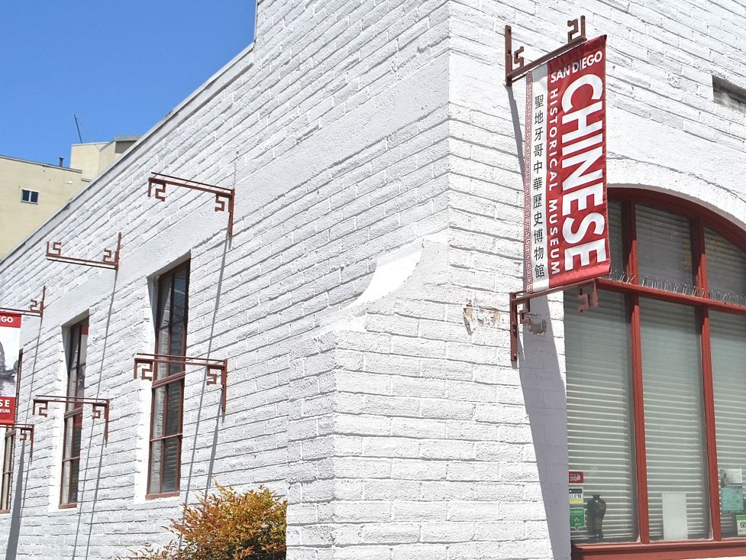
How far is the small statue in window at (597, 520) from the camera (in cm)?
719.9
